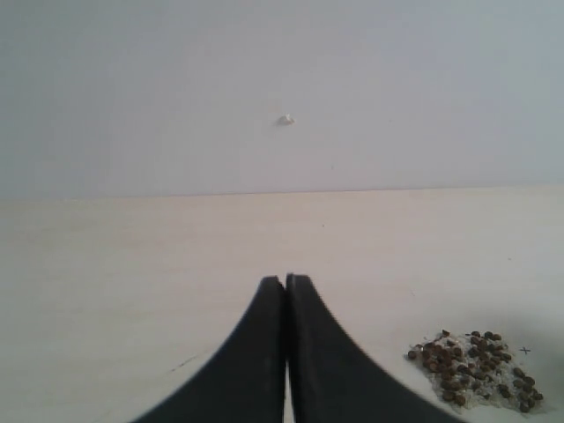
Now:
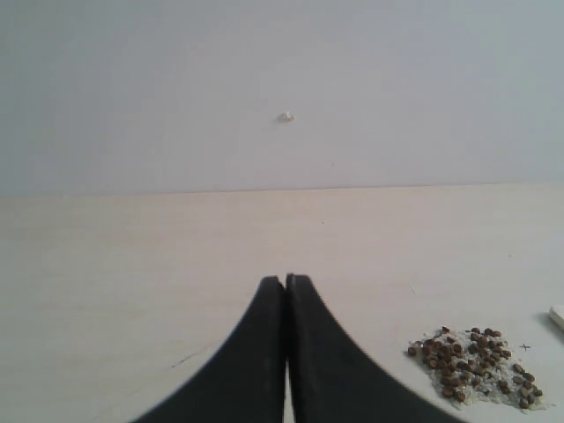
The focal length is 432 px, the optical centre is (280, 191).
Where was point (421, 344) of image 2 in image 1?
[422, 347]
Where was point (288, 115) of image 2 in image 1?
[288, 118]
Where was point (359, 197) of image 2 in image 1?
[359, 200]
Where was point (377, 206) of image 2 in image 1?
[377, 209]
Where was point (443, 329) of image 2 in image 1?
[443, 332]
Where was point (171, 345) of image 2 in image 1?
[171, 348]
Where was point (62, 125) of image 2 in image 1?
[62, 127]
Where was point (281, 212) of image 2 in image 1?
[281, 215]
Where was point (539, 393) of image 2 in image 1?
[540, 397]
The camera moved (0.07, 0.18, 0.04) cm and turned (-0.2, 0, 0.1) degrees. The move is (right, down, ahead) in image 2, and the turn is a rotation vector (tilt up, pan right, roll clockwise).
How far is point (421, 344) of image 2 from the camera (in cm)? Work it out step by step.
In image 1: (422, 347)
Lens distortion: small
With the camera's turn undone = (422, 347) rotated by (0.2, 0, -0.1) degrees = (422, 345)
Parallax in x = 422 - 421 = 1 px, too small to triangulate
Depth by eye ≈ 40.7 cm
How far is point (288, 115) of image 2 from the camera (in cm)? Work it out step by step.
In image 1: (288, 118)
Lens distortion: small
With the camera's turn undone = (288, 118) rotated by (0.2, 0, -0.1) degrees = (288, 116)
Parallax in y = 116 - 115 = 1 px, too small to triangulate
Depth by eye ≈ 66.4 cm
